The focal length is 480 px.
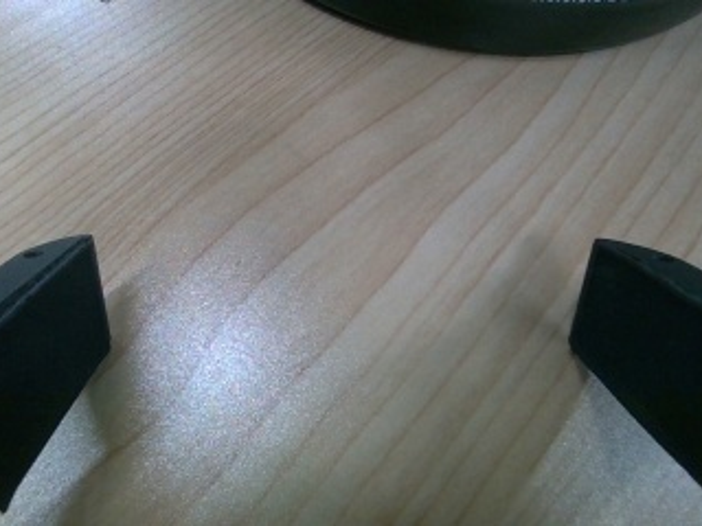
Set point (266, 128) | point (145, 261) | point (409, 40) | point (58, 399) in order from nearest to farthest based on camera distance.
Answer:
point (58, 399) < point (145, 261) < point (266, 128) < point (409, 40)

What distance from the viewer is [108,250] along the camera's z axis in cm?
13.2

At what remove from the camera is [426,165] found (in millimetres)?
154

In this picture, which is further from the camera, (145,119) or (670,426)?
(145,119)

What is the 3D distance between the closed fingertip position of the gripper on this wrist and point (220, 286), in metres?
0.041

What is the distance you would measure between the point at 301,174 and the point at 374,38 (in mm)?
64

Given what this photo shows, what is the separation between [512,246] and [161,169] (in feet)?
0.359

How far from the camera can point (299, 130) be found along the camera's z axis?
154 millimetres

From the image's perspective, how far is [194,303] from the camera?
0.128m

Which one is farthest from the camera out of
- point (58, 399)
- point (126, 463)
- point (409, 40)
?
point (409, 40)

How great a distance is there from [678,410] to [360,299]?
74 millimetres

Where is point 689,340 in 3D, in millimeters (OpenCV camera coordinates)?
(51, 12, 76)

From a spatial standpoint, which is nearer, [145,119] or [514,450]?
[514,450]

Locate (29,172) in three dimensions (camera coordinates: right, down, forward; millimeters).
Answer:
(-100, -29, 139)

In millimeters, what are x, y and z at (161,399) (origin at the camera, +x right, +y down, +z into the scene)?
(-49, 35, 117)

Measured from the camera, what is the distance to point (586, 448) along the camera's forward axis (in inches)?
4.86

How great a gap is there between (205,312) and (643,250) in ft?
0.333

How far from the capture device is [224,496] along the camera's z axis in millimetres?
110

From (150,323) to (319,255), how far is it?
0.051 metres

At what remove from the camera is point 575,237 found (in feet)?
0.486

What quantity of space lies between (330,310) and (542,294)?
2.38 inches

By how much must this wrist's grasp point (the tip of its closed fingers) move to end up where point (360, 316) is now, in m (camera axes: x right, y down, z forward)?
(0.002, 0.008, 0.019)

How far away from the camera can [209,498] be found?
11.0cm

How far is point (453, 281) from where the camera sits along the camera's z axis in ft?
0.454

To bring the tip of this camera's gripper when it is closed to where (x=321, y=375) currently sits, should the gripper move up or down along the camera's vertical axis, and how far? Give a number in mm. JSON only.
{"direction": "down", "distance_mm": 23}

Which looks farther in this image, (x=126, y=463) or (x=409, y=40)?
(x=409, y=40)

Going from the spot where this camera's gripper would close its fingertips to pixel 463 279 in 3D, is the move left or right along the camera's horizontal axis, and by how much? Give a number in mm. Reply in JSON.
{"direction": "right", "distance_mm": 32}
